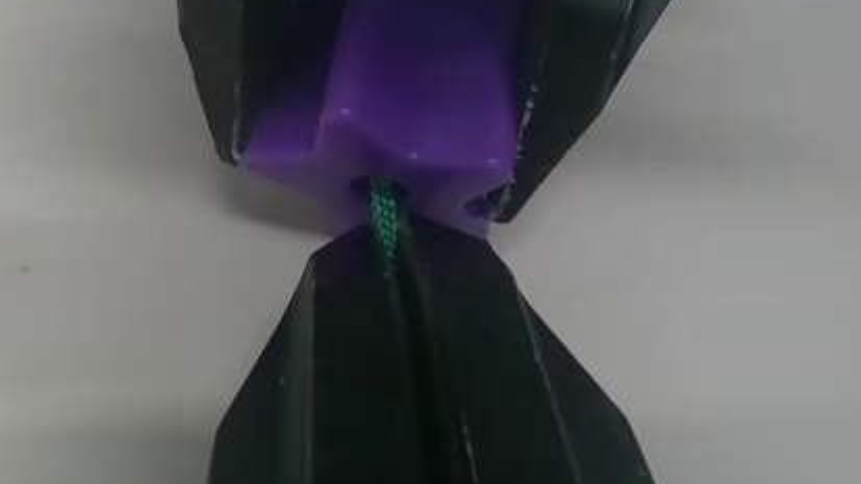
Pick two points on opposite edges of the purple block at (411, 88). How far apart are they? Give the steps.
Real size ≈ 2.8 cm
Edges: (291, 49), (517, 123)
Size in pixels = √((517 - 291)² + (123 - 49)²) = 238 px
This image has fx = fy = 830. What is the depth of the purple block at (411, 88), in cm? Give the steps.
Depth = focal length · real size / size in pixels = 830 · 2.8 / 238 = 9.8 cm
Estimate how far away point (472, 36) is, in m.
0.09
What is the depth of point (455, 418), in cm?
6.2
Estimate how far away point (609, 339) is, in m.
0.10
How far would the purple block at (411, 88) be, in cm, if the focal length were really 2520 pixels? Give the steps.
Depth = focal length · real size / size in pixels = 2520 · 2.8 / 238 = 29.6 cm
